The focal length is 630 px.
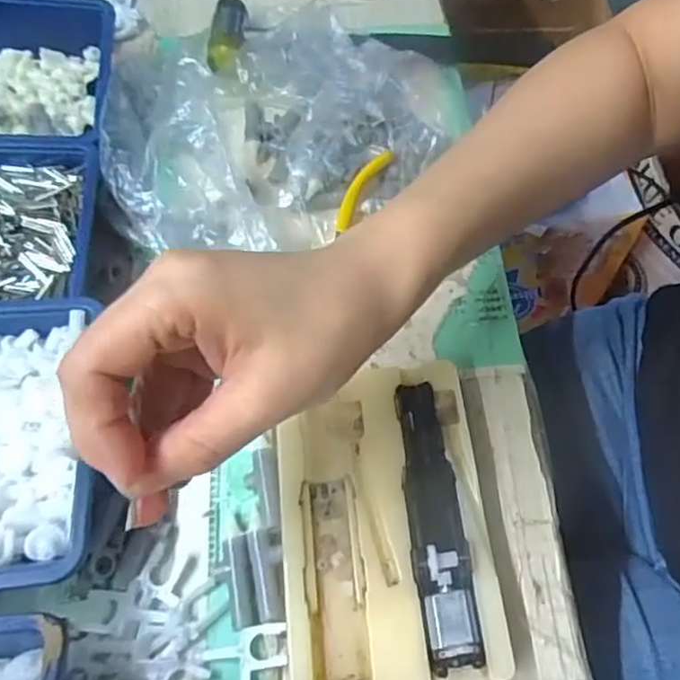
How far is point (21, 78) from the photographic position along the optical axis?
0.404 m

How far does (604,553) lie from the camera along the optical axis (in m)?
0.403

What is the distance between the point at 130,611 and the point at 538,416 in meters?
0.206

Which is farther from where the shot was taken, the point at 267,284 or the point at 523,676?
the point at 523,676

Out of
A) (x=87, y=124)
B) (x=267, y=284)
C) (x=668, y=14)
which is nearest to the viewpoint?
(x=267, y=284)

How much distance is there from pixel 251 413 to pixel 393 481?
0.109m

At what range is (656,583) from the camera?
0.356 meters

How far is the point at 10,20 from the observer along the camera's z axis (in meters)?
0.399

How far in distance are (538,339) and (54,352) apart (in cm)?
34.0

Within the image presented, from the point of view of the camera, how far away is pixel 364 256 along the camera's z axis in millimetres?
226

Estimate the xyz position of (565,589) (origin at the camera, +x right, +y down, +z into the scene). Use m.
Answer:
(0.105, 0.113, 0.287)

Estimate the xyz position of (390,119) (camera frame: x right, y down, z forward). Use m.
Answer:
(0.034, -0.138, 0.379)

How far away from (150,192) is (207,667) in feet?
0.737

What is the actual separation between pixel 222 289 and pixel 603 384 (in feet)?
0.991

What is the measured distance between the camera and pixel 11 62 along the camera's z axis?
40.7 centimetres

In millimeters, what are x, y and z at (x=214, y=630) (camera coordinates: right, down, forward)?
(-50, 122, 291)

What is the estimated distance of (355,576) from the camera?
279 mm

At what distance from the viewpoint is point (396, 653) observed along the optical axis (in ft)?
0.866

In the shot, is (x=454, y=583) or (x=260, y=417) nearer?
(x=260, y=417)

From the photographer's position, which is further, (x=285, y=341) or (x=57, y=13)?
(x=57, y=13)

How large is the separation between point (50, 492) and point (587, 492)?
1.069 feet

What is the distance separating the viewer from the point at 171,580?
297mm

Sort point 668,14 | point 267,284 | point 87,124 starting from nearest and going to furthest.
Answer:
point 267,284 → point 668,14 → point 87,124
